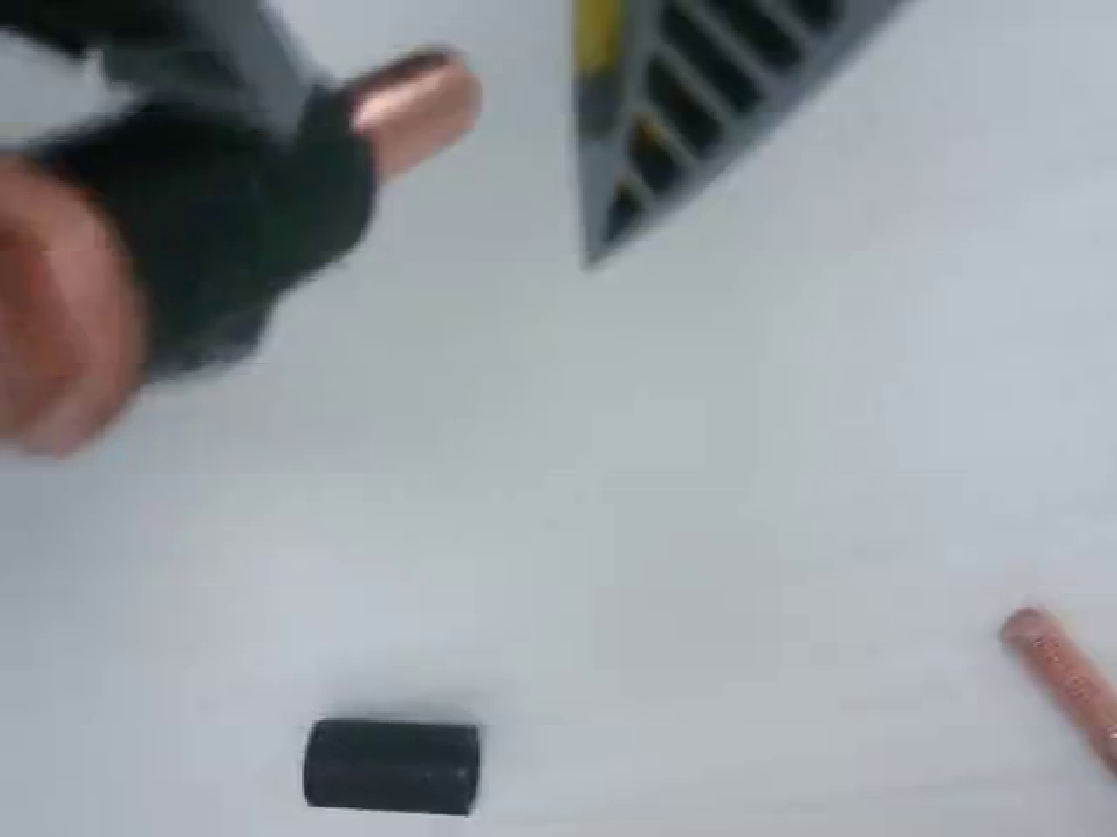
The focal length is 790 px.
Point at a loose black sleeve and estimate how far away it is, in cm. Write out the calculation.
Location: (390, 766)
Opposite edges: (304, 761), (479, 770)
Apparent size = √((479 − 304)² + (770 − 761)²) = 175 px
Actual size ≈ 5.2 cm
Depth = focal length × actual size ÷ apparent size = 790 × 5.2 ÷ 175 = 23.5 cm
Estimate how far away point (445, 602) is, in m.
0.267
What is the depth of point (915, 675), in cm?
25.1
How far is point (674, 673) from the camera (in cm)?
25.3
